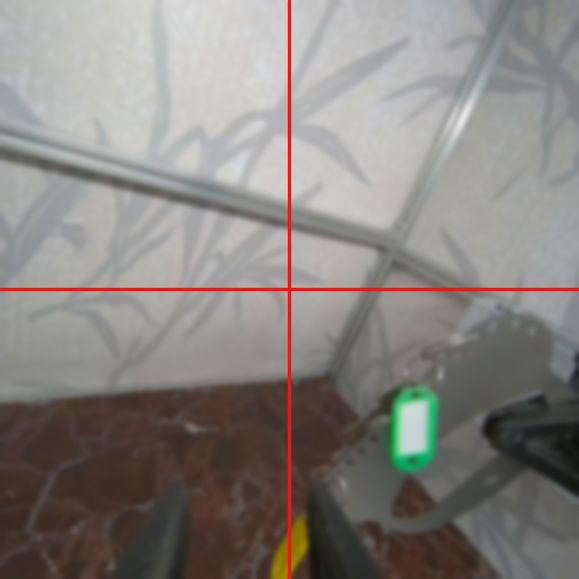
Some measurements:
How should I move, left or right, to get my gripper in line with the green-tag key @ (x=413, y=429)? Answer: Right.
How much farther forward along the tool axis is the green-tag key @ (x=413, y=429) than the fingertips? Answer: Around 6.3 centimeters.
